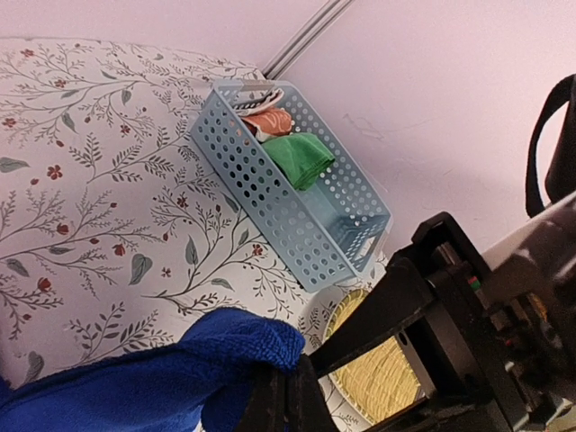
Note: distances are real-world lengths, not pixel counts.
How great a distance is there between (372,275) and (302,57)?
51.3cm

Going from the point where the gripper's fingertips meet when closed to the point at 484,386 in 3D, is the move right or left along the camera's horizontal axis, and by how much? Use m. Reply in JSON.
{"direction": "right", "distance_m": 0.068}

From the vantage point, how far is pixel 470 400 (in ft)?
0.28

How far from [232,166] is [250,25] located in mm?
349

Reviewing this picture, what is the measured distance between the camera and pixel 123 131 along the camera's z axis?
315 mm

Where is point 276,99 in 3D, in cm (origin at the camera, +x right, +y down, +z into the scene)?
(-1.2, -16.8, 43.7)

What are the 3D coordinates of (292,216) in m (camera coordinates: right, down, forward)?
(0.008, 0.005, 0.346)

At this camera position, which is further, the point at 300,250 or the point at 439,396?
the point at 300,250

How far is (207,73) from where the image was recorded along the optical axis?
499mm

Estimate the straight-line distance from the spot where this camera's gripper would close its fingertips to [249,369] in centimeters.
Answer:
1.5

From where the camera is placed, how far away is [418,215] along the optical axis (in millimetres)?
597

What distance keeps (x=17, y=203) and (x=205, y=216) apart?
0.662ft

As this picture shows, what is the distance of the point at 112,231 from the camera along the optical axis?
252mm

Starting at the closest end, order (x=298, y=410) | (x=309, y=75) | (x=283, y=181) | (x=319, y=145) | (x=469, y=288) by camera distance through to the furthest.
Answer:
(x=298, y=410), (x=469, y=288), (x=283, y=181), (x=319, y=145), (x=309, y=75)

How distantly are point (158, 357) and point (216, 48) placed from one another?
0.58 metres

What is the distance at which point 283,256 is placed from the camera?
378 millimetres

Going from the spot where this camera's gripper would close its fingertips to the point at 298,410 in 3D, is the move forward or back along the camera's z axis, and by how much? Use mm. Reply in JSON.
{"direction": "back", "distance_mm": 30}

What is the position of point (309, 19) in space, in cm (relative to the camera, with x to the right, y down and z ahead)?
(5.4, -43.1, 59.4)

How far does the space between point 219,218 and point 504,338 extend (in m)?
0.31

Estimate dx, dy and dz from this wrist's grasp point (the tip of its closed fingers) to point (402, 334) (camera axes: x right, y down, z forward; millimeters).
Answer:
(58, 9, 44)

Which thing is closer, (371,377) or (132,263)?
(132,263)

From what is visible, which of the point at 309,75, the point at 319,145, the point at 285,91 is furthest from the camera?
the point at 309,75

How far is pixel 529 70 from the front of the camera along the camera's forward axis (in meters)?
0.40

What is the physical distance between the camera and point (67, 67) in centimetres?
29.2

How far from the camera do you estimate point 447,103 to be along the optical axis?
0.51 metres

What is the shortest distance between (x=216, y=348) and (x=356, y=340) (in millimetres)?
49

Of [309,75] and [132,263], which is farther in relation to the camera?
[309,75]
